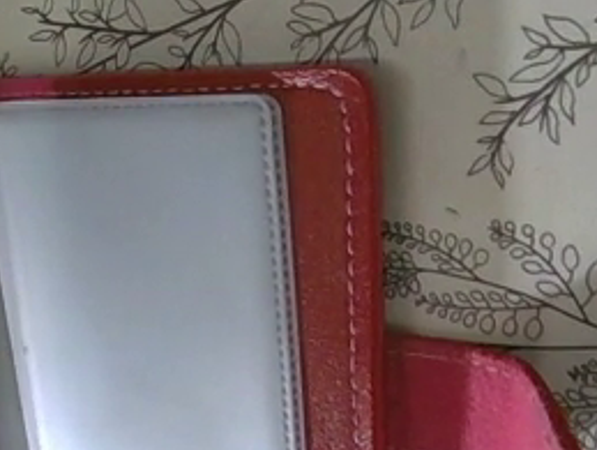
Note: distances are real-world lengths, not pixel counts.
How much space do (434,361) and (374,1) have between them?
5.3 cm

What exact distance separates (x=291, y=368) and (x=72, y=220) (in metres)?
0.05

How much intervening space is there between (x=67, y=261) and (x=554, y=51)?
0.279ft

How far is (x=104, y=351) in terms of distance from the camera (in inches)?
6.15

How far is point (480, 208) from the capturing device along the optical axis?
0.13 metres

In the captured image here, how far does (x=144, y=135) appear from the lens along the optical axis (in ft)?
0.47

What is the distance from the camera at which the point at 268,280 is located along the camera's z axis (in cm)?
13.8

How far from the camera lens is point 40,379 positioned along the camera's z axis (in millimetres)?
165

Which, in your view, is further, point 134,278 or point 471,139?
point 134,278

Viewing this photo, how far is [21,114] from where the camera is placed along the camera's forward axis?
6.03 inches

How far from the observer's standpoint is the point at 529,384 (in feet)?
0.42

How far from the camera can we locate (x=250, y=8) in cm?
13.8

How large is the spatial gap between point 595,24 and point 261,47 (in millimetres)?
47

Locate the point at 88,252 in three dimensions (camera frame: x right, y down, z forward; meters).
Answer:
(-0.036, 0.005, 0.153)

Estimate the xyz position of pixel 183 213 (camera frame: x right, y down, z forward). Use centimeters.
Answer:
(-1.8, -0.2, 14.2)

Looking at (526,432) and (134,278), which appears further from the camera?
(134,278)

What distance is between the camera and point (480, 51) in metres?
0.13

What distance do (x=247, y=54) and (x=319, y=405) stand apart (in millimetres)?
55

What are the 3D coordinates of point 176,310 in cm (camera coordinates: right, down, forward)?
(-2.0, 1.4, 14.7)
